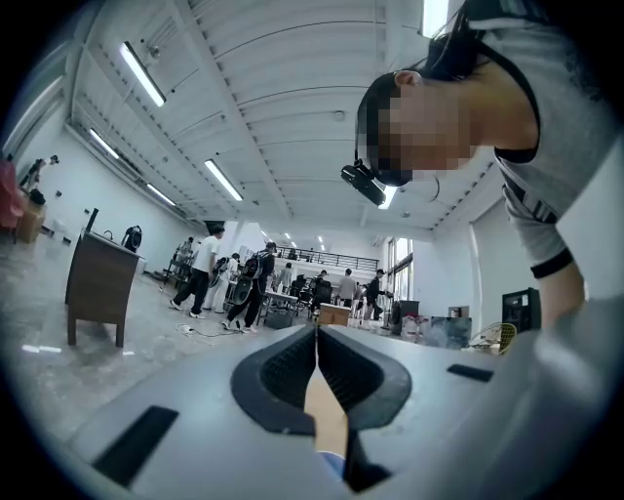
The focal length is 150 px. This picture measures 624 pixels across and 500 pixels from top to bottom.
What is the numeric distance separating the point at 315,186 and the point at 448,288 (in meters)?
3.537

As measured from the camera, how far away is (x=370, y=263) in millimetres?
5776

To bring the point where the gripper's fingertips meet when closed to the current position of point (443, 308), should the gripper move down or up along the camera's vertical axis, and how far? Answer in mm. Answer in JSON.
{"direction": "down", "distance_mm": 1191}

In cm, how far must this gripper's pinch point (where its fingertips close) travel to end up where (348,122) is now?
221.1

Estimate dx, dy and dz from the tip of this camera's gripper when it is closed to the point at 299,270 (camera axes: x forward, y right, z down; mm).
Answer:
(6066, -607, 794)

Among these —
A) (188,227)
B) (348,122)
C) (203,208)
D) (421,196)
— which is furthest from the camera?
(188,227)

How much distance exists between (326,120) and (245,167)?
181.1 centimetres

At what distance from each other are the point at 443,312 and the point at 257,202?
4775 mm

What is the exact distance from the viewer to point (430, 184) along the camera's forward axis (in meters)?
1.995

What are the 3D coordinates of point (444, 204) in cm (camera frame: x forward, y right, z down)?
(229.3, 261.1, -93.5)

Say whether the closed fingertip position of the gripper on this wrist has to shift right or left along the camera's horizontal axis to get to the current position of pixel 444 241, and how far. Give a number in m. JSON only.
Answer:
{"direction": "right", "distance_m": 3.002}

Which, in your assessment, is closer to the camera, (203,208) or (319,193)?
(319,193)

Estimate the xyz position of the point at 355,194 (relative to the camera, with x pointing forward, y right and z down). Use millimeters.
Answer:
(2756, 827, -1124)

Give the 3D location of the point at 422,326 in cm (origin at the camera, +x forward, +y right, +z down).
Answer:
(244.5, 227.1, 157.8)

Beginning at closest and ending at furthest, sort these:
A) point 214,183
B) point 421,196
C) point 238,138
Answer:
1. point 238,138
2. point 421,196
3. point 214,183

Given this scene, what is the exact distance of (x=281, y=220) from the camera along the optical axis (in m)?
3.890

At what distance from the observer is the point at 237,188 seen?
3.172 metres

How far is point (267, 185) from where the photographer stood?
2711 mm

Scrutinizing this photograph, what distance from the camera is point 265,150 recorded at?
6.880 feet

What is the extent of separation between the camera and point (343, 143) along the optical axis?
70.02 inches

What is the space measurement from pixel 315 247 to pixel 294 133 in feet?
15.223

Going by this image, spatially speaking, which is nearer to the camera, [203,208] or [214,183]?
[214,183]

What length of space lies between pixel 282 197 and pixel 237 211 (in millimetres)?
1967

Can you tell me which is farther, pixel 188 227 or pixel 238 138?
pixel 188 227

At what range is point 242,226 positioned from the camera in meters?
4.109

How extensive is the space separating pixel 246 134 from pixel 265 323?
365.8cm

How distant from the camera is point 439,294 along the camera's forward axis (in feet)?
8.875
